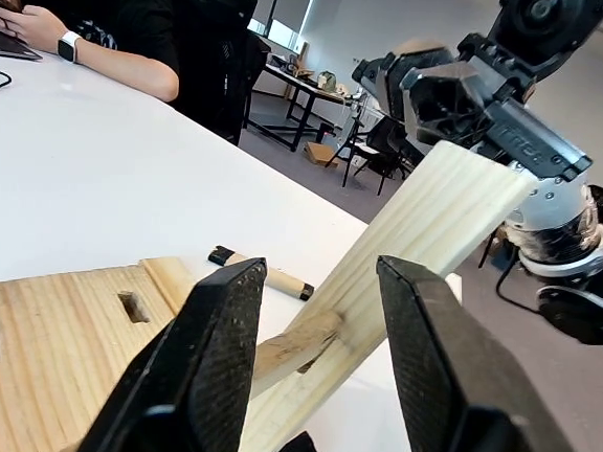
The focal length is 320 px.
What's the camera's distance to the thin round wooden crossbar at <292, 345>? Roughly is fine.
0.11 metres

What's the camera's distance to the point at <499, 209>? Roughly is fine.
0.11 metres

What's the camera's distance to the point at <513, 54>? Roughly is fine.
0.19 metres

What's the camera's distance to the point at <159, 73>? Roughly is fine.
0.79 metres

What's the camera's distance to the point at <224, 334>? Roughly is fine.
0.07 metres

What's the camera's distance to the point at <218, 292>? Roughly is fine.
0.07 metres

